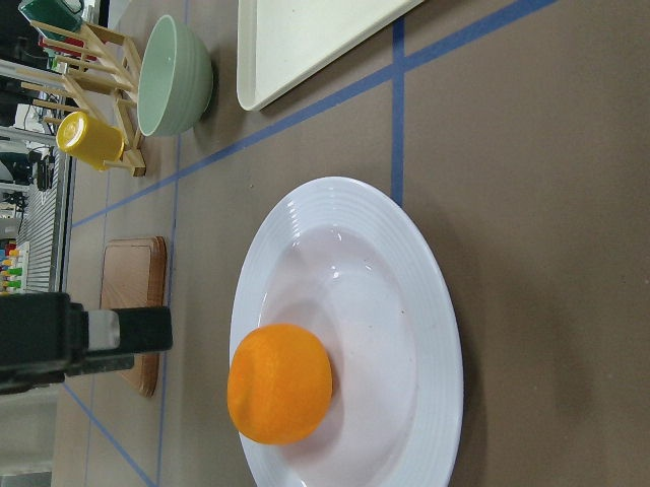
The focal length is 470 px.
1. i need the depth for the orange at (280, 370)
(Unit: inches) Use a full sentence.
The range from the camera to the orange at (280, 370) is 11.5in.
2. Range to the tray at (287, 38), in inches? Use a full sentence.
The tray at (287, 38) lies at roughly 16.0in from the camera.
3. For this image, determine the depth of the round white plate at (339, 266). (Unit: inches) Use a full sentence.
Seen from the camera, the round white plate at (339, 266) lies at a depth of 12.2in.
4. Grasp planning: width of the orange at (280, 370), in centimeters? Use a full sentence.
The real-world width of the orange at (280, 370) is close to 7.0cm.
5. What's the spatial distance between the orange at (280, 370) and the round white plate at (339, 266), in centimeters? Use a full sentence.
In the real scene, the orange at (280, 370) and the round white plate at (339, 266) are separated by 7.7cm, point to point.
